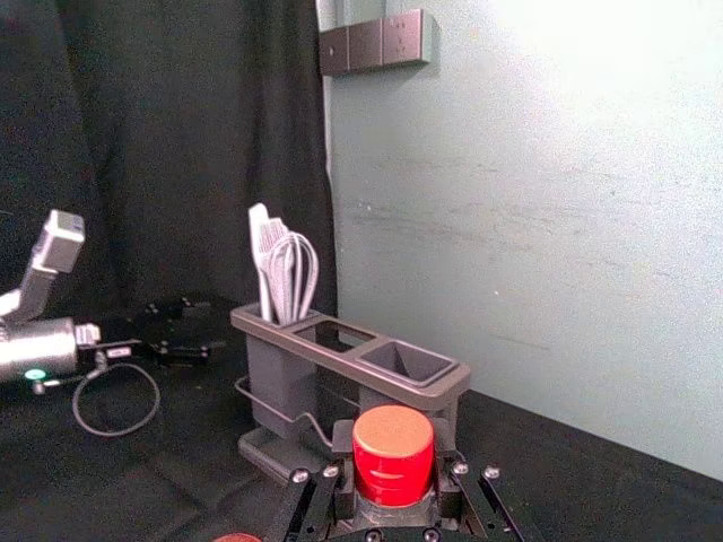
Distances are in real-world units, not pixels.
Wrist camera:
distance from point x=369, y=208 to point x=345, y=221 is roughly 0.087 m
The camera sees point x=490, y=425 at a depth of 0.530 m.
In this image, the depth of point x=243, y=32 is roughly 0.907 m.
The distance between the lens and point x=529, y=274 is 0.821 m.
